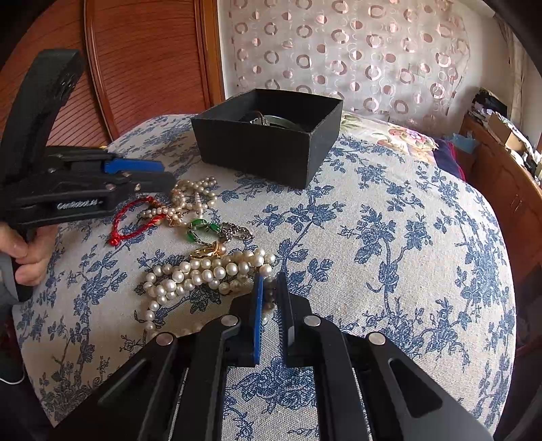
> How far from the bedspread at (390, 237) is pixel (160, 72)?
A: 22.4 inches B: 10.7 inches C: 47.0 inches
C
> Distance from camera: which is greater, pixel (186, 270) or the bedspread at (390, 237)?
A: pixel (186, 270) B: the bedspread at (390, 237)
B
> what depth is pixel (339, 80) at
A: 107.9 inches B: 57.9 inches C: 31.0 inches D: 201.2 inches
B
> Taking pixel (134, 338) as the reference, how far behind it is pixel (180, 180) in depth?
A: 1.1 inches B: 1.7 inches C: 2.6 inches D: 3.9 inches
D
